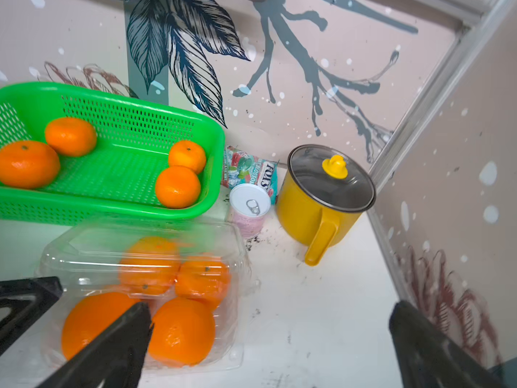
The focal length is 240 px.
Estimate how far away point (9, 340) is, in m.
0.147
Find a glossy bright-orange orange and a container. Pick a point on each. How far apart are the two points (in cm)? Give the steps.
Glossy bright-orange orange: pixel (27, 162), depth ≈ 36.9 cm
Container: pixel (327, 192), depth ≈ 41.0 cm
Difference in the image plane ≈ 46.6 cm
Depth difference = 41.0 - 36.9 = 4.1 cm
Straight-line distance = √(difference in the image plane² + depth difference²) = √(46.6² + 4.1²) = 46.8 cm
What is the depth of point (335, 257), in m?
0.480
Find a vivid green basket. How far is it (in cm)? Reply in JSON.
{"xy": [104, 182], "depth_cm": 44.7}
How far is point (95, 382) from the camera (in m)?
0.067
